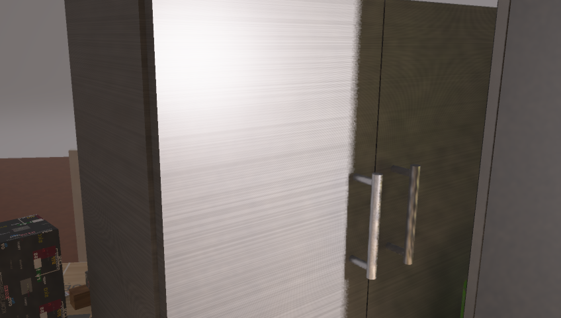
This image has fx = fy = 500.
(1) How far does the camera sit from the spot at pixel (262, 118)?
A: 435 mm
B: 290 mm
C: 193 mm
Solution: A
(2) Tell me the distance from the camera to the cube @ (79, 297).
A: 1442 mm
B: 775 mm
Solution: B
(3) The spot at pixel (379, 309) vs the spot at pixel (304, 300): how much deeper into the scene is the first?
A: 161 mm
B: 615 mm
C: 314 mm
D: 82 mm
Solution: D
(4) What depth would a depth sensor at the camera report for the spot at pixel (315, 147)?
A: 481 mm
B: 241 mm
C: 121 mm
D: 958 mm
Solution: A
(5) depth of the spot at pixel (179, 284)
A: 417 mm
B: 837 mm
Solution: A
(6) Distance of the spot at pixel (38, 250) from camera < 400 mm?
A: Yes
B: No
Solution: B
